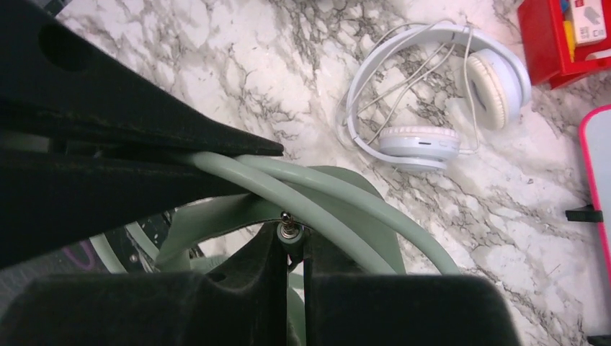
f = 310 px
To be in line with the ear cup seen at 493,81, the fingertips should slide 20.1 centimeters right.
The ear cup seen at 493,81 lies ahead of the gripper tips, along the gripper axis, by 20.3 centimeters.
